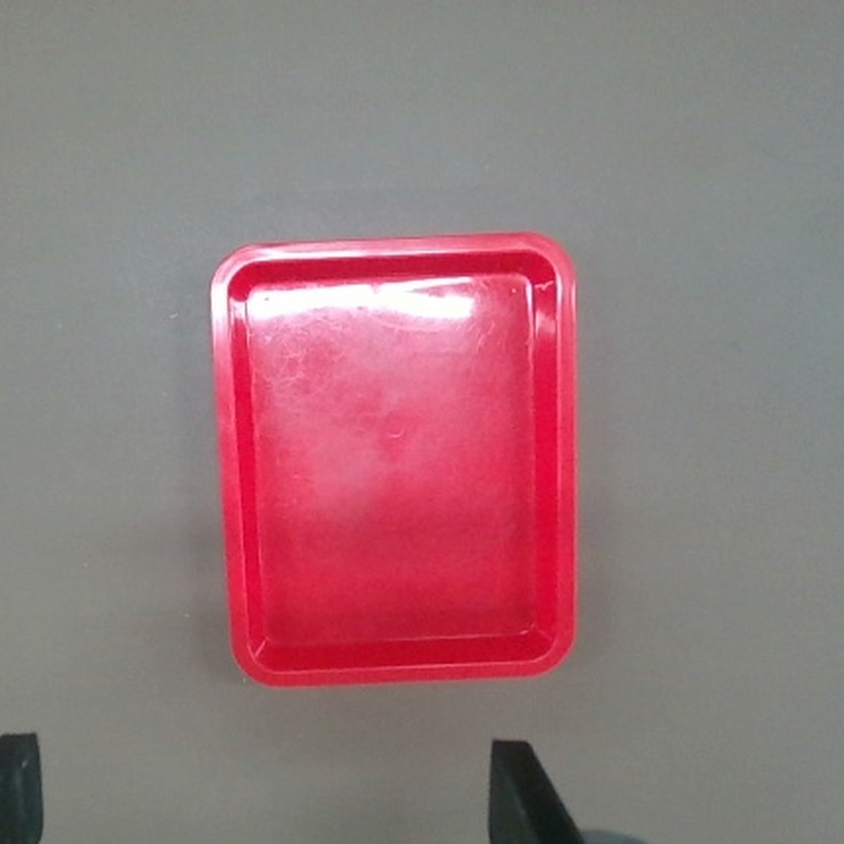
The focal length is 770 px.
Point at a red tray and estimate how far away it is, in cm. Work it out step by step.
Position in the image: (394, 374)
Opposite edges: (390, 239), (409, 679)
Apparent size = √((409 - 390)² + (679 - 239)²) = 440 px
Actual size ≈ 33.1 cm
Distance from the camera = focal length · actual size / apparent size = 770 · 33.1 / 440 = 57.9 cm
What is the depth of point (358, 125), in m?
0.565
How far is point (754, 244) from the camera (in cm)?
57.6
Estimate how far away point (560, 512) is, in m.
0.581
